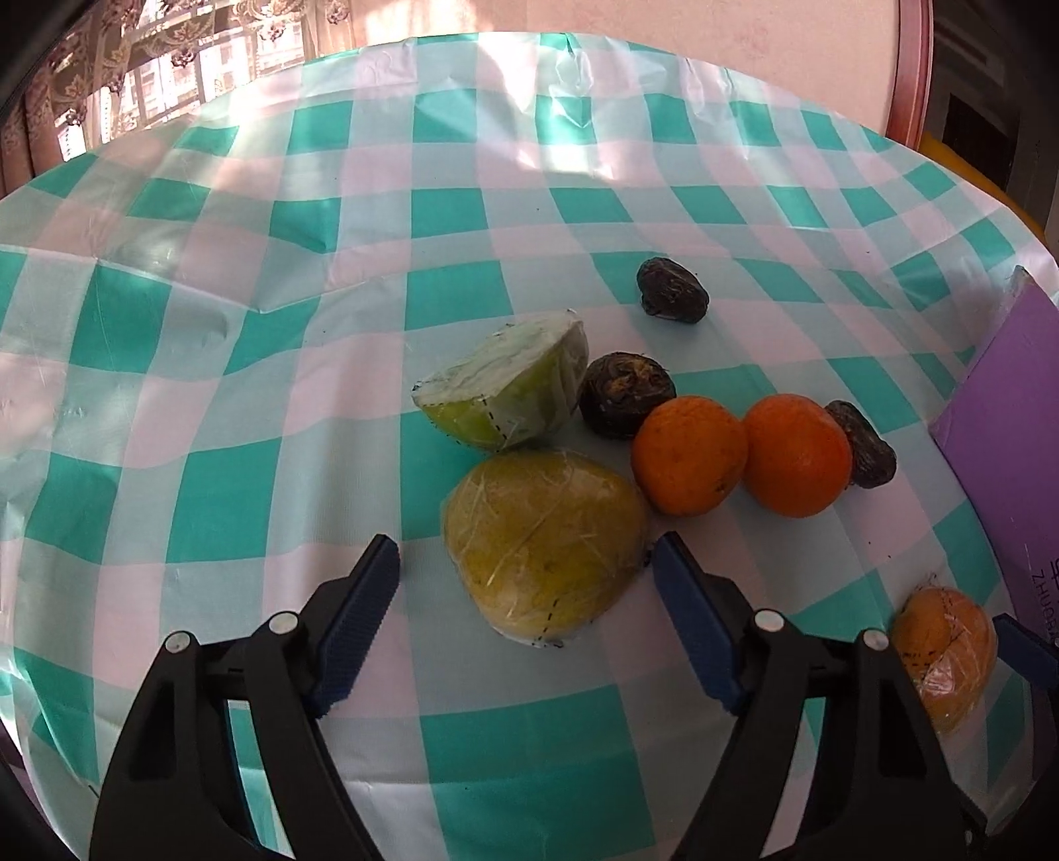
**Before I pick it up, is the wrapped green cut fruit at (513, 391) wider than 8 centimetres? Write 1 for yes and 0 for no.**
0

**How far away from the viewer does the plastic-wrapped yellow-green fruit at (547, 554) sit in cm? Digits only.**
9.7

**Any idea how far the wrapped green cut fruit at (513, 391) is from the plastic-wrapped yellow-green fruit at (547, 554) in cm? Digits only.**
4.3

